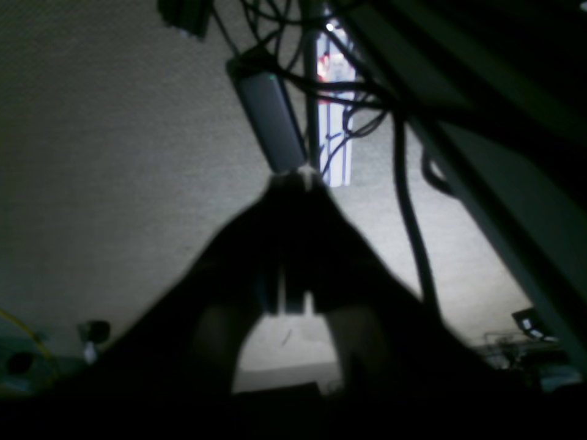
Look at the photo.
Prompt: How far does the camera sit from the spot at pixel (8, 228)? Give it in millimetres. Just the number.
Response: 786

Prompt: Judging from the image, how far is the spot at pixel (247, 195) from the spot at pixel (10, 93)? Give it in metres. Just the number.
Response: 0.459

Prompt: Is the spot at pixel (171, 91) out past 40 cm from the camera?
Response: yes

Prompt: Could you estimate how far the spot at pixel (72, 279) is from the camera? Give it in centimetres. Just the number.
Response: 92.6

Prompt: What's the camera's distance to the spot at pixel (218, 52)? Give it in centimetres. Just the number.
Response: 55.5

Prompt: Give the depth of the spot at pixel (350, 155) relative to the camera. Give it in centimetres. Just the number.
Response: 64.9

